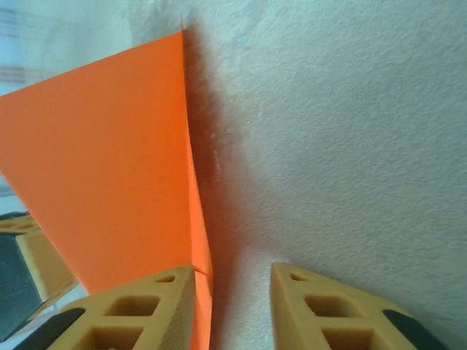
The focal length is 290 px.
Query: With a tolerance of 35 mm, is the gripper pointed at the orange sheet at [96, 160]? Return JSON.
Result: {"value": false}
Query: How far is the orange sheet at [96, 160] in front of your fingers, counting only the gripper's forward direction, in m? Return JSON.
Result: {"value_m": 0.05}
